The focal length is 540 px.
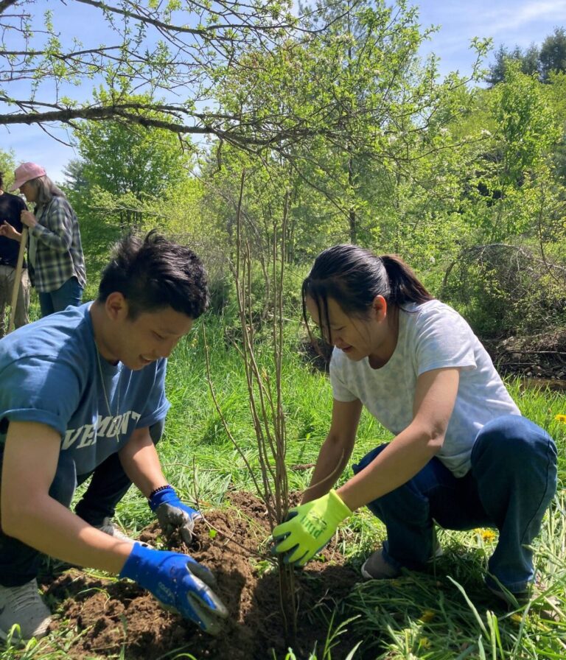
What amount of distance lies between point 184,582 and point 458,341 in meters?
1.02

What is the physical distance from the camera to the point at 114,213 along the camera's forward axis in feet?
39.6

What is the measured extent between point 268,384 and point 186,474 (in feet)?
4.20

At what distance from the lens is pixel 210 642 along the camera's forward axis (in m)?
1.51

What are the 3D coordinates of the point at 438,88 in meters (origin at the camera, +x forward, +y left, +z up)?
(5.62, -1.63, 2.53)

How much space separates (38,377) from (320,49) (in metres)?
4.60

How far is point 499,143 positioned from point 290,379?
23.6ft

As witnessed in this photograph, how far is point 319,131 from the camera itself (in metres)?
4.94

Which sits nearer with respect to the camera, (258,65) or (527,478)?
(527,478)

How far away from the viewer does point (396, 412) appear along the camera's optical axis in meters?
1.85

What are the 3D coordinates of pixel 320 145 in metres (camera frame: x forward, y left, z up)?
(5.04, -0.36, 1.73)

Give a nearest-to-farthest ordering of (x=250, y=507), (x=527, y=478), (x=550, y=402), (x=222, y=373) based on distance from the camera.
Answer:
(x=527, y=478) < (x=250, y=507) < (x=550, y=402) < (x=222, y=373)

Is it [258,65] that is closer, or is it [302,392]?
[302,392]

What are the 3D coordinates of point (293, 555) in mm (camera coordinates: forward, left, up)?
(1511, -30, -635)

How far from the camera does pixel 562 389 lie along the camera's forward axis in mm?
6211

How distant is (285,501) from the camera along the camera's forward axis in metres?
1.65

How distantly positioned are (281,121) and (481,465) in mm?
4162

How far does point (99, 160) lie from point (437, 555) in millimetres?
18823

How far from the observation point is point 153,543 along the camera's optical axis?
201 cm

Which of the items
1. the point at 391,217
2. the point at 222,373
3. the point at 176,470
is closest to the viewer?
the point at 176,470

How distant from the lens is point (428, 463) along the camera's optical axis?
1812mm

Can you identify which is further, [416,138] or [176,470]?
[416,138]

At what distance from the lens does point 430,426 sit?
147 cm
